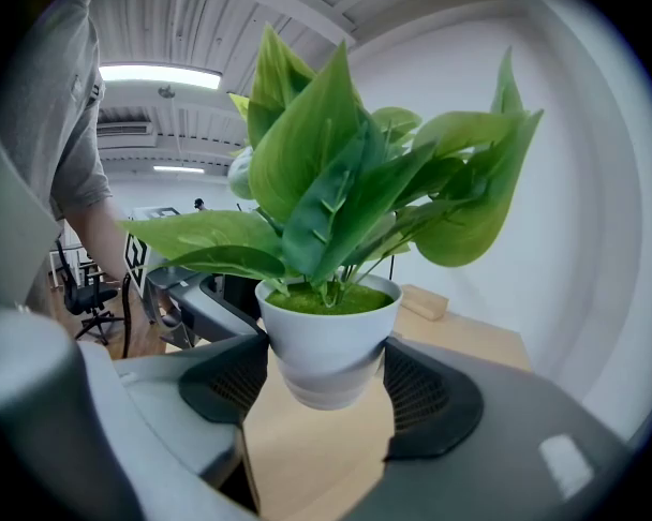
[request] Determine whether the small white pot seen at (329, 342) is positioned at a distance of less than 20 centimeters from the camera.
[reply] yes
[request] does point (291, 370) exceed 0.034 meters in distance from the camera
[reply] yes
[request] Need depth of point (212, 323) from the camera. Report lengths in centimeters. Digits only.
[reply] 9.5
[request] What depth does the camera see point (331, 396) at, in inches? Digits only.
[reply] 3.1
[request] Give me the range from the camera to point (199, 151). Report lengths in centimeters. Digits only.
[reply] 245.3
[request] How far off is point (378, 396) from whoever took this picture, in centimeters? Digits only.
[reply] 24.8
